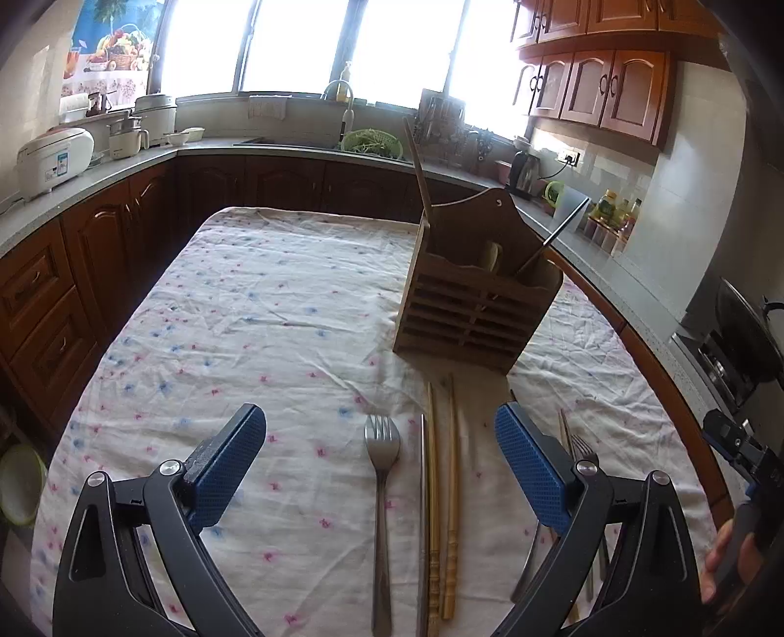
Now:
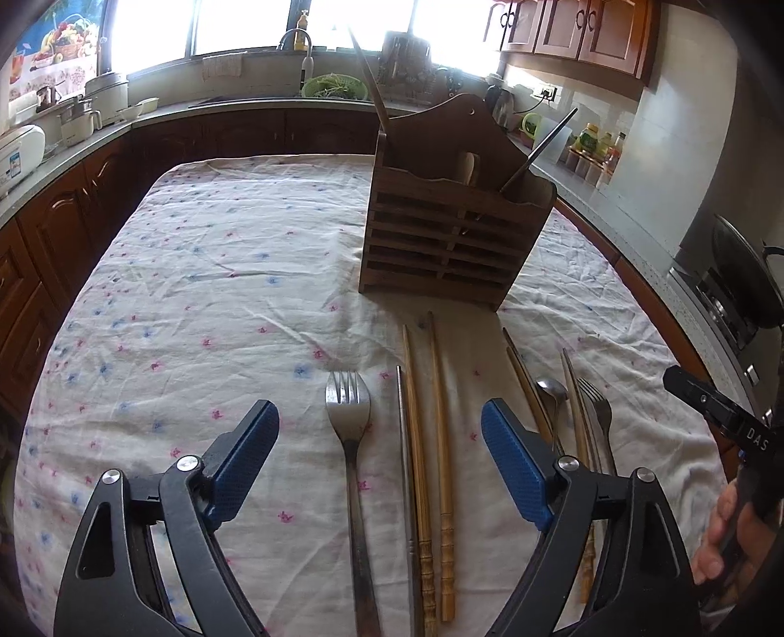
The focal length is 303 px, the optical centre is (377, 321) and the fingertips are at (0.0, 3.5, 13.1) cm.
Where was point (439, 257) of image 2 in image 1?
[462, 328]
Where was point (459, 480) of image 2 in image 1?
[465, 508]
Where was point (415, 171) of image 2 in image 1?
[449, 258]
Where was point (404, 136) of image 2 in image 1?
[443, 224]
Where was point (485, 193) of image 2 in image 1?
[504, 279]
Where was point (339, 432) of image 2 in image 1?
[374, 462]
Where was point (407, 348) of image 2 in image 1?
[430, 401]
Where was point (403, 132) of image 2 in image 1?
[442, 221]
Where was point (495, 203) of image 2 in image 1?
[511, 286]
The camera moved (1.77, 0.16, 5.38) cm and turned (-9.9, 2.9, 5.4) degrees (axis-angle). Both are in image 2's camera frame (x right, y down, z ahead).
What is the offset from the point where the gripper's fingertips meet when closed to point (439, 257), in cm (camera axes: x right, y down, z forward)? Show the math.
Match in image 1: (462, 328)
Lens distortion: too large to triangulate
Depth ≈ 24.7 cm
Right of the camera ≈ 5.2 cm
Down from the camera ≈ -5.4 cm
Offset = (right, down, depth) - fingertips = (5.2, -5.4, 24.7) - (0.0, 3.5, 13.1) = (5.2, -8.9, 11.6) cm
Between the fingers? no
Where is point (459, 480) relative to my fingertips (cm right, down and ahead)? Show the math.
Match in image 1: (465, 508)
Lens distortion: too large to triangulate
Depth ≈ 16.8 cm
Right of the camera ≈ 5.2 cm
Down from the camera ≈ 10.1 cm
Offset = (right, down, depth) - fingertips = (5.2, 10.1, 16.8) - (0.0, 3.5, 13.1) = (5.2, 6.6, 3.7) cm
Between the fingers? no
